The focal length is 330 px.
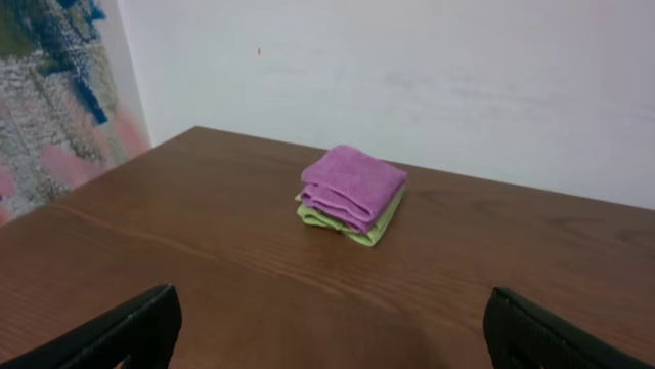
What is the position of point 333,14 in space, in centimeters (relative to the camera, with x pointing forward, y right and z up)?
(60.6, 0.4, 31.2)

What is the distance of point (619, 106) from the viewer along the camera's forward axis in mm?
518

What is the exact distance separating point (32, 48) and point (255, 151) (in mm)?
455

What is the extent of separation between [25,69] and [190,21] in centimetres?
31.8

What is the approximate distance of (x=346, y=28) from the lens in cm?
60.9

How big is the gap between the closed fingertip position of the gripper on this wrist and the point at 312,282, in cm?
29.5

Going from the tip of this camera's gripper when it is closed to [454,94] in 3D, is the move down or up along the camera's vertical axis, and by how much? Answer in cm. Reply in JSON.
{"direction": "up", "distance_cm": 19.6}

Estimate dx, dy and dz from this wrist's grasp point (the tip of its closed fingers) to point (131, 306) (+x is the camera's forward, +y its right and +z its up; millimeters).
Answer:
(-19, -45, 6)

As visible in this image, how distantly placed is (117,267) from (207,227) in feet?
0.372

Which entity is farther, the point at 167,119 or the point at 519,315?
the point at 167,119

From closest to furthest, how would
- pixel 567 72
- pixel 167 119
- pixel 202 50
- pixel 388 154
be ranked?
pixel 567 72 → pixel 388 154 → pixel 202 50 → pixel 167 119

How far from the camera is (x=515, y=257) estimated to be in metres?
0.430

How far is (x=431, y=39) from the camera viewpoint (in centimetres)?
57.1

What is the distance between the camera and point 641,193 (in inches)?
21.87

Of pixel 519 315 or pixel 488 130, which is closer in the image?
pixel 519 315

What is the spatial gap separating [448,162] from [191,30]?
611mm

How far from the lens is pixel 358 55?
62.2 cm

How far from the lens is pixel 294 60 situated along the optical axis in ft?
2.187

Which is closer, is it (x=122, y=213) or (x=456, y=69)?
(x=122, y=213)

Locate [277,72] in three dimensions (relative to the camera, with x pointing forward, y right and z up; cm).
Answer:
(68.8, -11.0, 23.5)

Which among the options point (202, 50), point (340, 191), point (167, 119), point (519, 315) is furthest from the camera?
point (167, 119)

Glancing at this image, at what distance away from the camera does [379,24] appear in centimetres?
58.8

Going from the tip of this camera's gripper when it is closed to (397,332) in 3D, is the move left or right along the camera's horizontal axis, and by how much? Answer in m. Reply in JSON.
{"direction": "right", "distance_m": 0.067}

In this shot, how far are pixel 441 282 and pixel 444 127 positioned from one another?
1.092ft

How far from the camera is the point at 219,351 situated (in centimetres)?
30.3

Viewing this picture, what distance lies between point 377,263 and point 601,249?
0.318 m

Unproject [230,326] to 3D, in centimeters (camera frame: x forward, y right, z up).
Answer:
(32.5, -9.8, -13.8)
